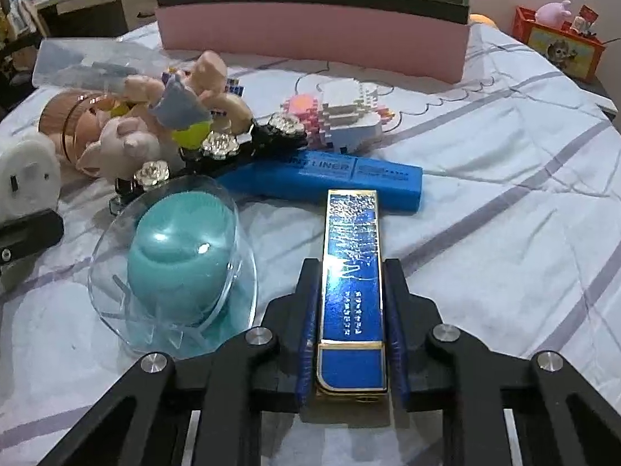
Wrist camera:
camera to the blue-and-gold bar distance pls
A. 54.6 cm B. 8.0 cm C. 28.8 cm D. 15.2 cm
B.
What does the blue-and-gold bar measure across?
1.8 cm.
